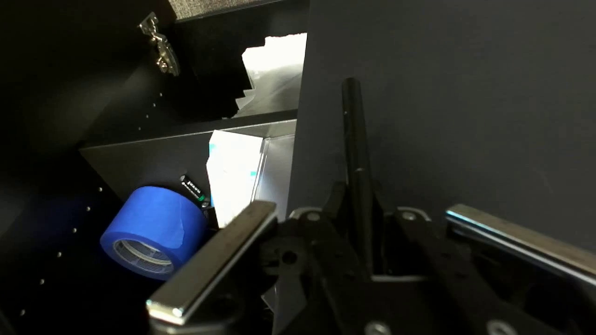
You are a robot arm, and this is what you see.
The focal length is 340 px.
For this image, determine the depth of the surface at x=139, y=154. roughly 42.2 cm
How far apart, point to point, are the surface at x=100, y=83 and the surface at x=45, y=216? roughly 21.2 cm
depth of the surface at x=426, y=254 roughly 10.0 cm
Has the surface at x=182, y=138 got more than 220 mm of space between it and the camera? yes
